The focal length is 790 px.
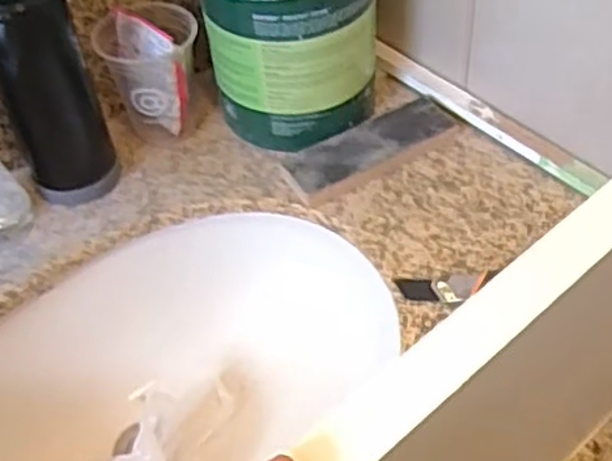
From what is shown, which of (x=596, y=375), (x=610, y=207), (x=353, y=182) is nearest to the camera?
(x=610, y=207)

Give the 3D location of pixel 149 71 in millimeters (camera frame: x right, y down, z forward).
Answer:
(-146, -149, 741)

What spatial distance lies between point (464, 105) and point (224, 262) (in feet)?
1.00

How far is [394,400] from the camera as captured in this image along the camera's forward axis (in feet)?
0.90

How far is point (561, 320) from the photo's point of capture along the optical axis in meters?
0.62

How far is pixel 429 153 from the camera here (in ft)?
2.56

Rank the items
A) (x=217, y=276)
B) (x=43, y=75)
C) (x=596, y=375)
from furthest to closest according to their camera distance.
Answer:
(x=217, y=276) > (x=43, y=75) > (x=596, y=375)

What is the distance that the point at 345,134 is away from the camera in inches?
30.85

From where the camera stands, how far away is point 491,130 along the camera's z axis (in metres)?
0.78

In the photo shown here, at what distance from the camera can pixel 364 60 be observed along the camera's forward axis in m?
0.74

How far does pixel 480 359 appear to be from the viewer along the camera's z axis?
0.28m

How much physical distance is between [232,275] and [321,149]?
0.615 feet

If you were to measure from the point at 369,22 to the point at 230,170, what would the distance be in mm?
198

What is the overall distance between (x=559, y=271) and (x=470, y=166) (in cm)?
48.3

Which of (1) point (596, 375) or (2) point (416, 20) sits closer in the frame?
(1) point (596, 375)

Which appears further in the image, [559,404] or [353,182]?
[353,182]

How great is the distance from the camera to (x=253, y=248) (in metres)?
0.87

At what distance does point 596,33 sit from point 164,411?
51.6 cm

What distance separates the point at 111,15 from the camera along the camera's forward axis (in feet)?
2.49

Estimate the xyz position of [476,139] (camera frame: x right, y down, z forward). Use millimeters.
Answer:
(174, -92, 792)

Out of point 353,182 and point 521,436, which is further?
point 353,182

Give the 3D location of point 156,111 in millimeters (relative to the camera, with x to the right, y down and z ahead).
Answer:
(-144, -114, 766)

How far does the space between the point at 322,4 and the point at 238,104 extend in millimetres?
145
